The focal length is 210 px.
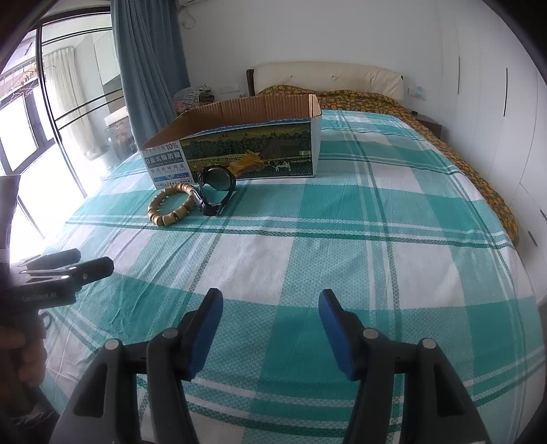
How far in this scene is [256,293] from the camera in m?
0.168

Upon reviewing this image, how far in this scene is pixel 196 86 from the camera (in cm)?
202.5

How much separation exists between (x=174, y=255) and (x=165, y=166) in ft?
0.551

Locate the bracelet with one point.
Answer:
(172, 204)

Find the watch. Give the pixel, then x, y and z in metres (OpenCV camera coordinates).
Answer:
[217,190], at (-0.074, -0.066, 0.288)

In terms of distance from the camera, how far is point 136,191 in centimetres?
34.1

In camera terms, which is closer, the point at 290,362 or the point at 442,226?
the point at 290,362

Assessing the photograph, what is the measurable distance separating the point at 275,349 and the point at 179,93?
2.701m

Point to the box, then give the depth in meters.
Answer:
(239, 147), 0.260 meters

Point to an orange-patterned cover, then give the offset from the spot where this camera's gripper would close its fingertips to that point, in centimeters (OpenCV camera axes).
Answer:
(359,97), offset (88.4, -141.3, 147.4)

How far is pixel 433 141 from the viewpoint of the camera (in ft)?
3.407

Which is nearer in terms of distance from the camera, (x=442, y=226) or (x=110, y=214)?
(x=442, y=226)

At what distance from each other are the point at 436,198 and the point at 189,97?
2.459m

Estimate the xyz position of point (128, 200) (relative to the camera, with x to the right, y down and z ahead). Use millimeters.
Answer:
(-260, -65, 319)

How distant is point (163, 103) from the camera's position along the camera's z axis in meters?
1.442

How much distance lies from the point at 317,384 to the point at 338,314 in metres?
0.063

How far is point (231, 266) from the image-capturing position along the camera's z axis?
0.191 metres

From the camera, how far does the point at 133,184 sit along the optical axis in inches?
14.50

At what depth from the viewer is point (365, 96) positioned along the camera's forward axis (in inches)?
61.58

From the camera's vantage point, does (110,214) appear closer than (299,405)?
No

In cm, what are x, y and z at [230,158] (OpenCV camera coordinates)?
(-5.4, -10.7, 27.5)
